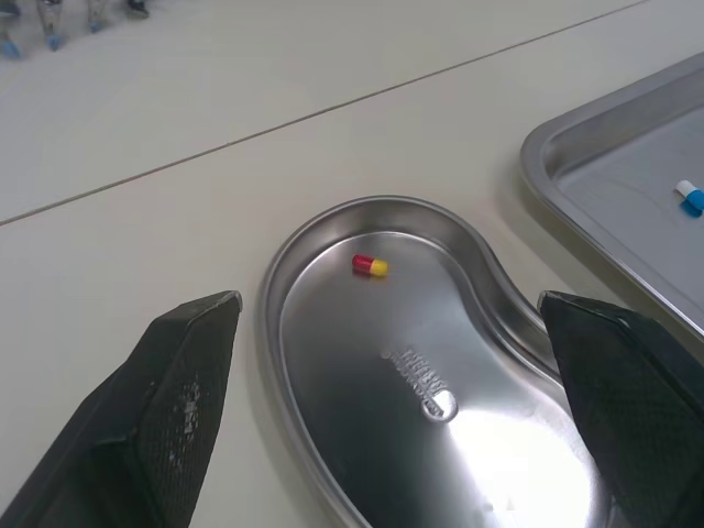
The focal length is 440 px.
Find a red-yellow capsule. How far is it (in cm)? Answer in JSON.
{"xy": [370, 266], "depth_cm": 21.7}
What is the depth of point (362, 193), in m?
0.255
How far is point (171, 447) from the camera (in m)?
0.063
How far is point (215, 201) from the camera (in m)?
0.255
